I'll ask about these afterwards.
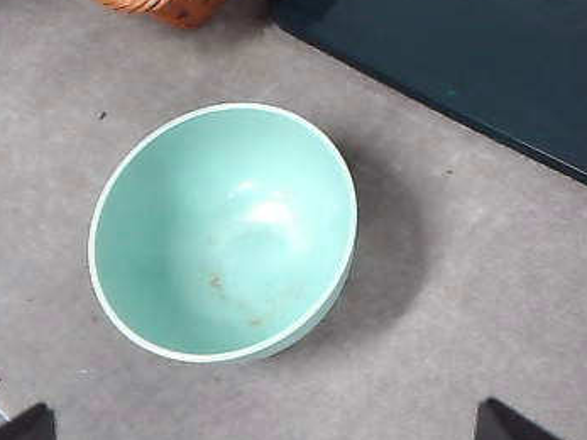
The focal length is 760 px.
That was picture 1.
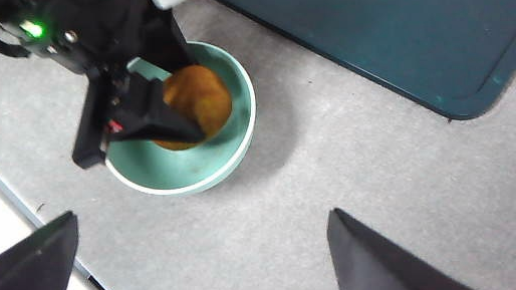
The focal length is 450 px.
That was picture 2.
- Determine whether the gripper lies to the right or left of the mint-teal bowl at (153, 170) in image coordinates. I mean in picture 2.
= right
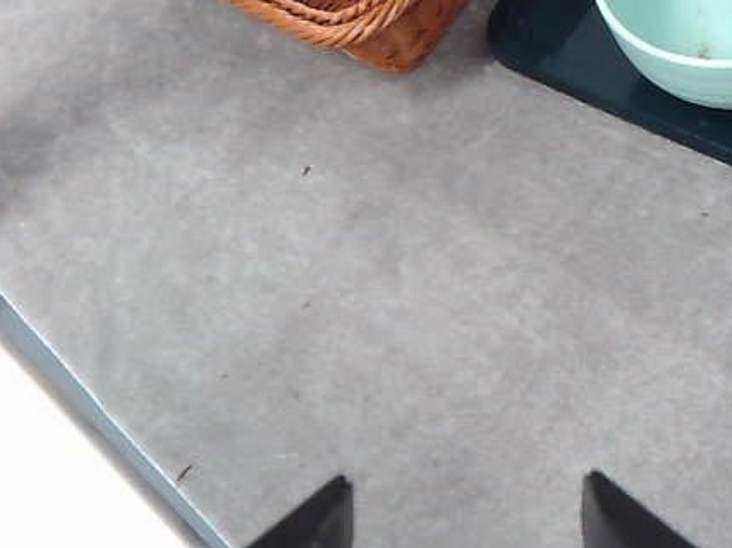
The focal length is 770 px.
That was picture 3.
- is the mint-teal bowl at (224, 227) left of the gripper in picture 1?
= yes
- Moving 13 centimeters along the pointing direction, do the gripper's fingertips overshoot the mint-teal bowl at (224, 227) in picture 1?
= no
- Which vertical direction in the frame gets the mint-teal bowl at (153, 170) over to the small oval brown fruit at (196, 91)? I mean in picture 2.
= up
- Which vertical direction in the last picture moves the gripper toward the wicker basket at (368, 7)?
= up
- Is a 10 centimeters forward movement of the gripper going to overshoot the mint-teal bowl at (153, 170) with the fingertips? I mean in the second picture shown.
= no
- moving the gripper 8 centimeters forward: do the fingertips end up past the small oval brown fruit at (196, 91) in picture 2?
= no
